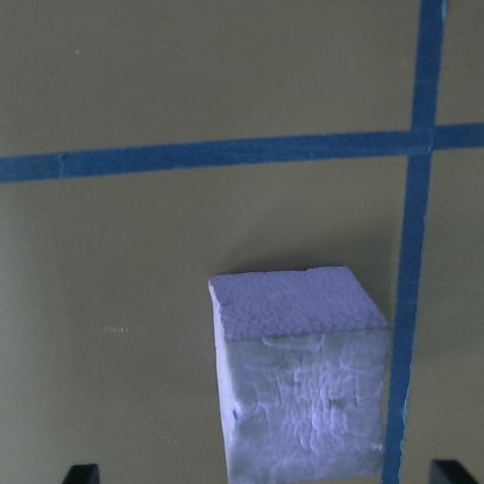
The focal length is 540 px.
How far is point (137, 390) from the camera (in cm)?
24.9
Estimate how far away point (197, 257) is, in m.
0.228
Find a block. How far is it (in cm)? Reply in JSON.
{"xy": [301, 336], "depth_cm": 17.8}
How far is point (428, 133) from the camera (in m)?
0.216
